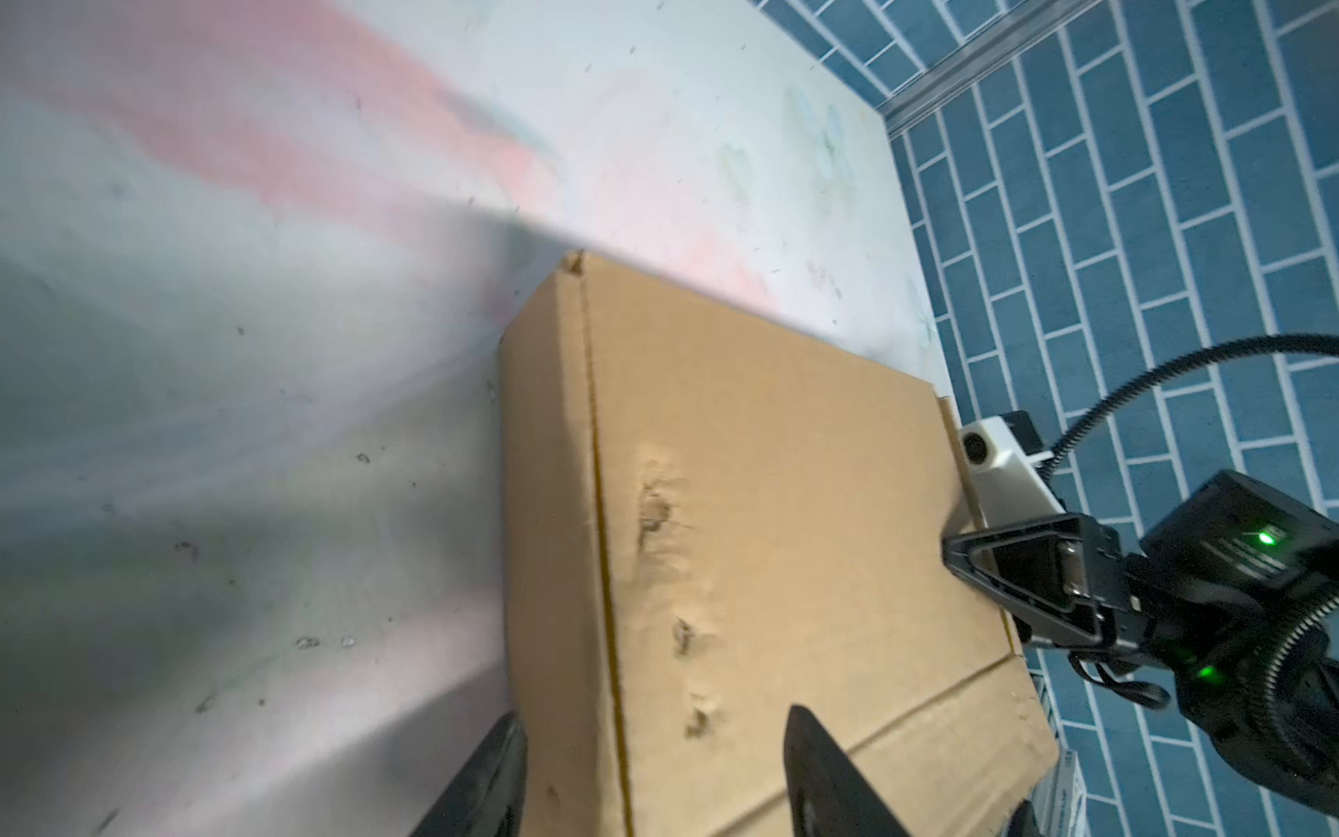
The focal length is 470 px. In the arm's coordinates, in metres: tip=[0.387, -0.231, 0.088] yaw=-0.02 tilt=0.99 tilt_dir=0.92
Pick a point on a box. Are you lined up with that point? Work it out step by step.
Box: at (732, 483)
Going straight down, the gripper lands at: (479, 683)
Error right in the picture ≈ 0.062 m
Error up in the picture ≈ 0.060 m
Picture right, in the arm's axes = (cos(yaw), sin(yaw)) = (cos(-0.02), sin(-0.02)) = (1.000, -0.020)
Picture up, in the arm's axes = (-sin(yaw), cos(yaw)) = (0.020, 1.000)
Move = error right × picture right + error up × picture up = 0.062 × (1.000, -0.020) + 0.060 × (0.020, 1.000) = (0.063, 0.059) m
Goal = tip + move = (0.387, -0.231) + (0.063, 0.059) = (0.450, -0.172) m
Distance to move = √(0.063² + 0.059²) = 0.086 m
Lined up (within 0.02 m)? 0.086 ≥ 0.02, so no
